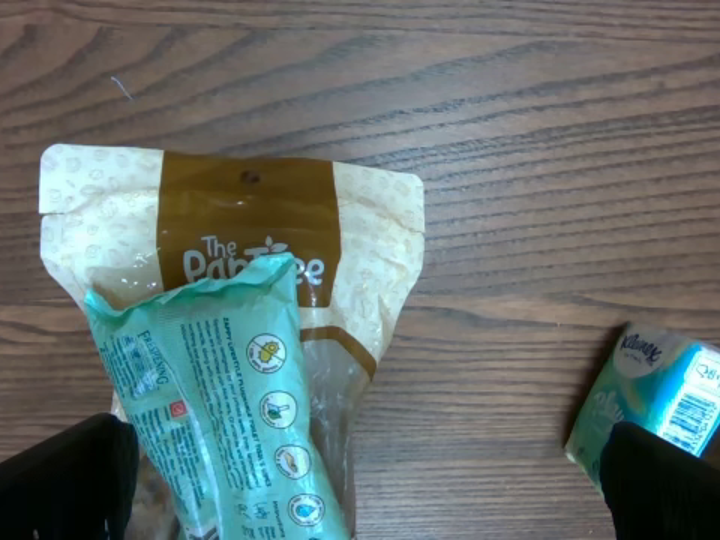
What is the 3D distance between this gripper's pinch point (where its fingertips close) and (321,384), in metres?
0.099

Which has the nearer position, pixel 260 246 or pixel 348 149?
pixel 260 246

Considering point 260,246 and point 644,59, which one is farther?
point 644,59

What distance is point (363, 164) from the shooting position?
224mm

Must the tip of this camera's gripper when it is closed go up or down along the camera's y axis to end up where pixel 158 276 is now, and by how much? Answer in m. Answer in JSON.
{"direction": "up", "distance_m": 0.031}

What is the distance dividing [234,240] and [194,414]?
0.208ft

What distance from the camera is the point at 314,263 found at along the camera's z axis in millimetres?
186

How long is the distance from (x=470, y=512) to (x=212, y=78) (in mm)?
241

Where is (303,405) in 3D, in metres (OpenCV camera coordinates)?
(-0.019, 0.045, 0.161)

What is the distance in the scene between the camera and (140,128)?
0.215m

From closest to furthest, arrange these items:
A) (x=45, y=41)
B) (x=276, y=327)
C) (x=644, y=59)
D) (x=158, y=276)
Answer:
(x=276, y=327) < (x=158, y=276) < (x=45, y=41) < (x=644, y=59)

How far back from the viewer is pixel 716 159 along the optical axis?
0.236 metres

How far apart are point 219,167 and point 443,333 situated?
4.96 inches

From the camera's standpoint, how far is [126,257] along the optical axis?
179 mm

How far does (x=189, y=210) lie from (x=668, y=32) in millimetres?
234

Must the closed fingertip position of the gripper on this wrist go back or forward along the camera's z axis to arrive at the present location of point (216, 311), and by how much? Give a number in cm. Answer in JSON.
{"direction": "forward", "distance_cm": 6.2}

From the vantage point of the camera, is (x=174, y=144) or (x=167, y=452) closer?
(x=167, y=452)

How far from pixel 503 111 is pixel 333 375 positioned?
0.469ft

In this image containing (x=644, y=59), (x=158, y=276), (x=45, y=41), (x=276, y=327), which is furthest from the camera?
(x=644, y=59)

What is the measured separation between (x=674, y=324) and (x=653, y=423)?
7.2 cm

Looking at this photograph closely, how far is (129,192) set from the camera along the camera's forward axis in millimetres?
184

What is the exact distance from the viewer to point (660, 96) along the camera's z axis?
231mm

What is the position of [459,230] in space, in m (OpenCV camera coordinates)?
(0.047, -0.019, 0.230)

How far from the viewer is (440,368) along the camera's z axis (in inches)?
9.26

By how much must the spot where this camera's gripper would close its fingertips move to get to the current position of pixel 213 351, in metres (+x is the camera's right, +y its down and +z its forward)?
(-0.047, -0.008, 0.063)

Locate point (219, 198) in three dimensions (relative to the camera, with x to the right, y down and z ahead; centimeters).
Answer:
(-5.4, -2.7, 18.7)

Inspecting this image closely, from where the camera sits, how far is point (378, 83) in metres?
0.221
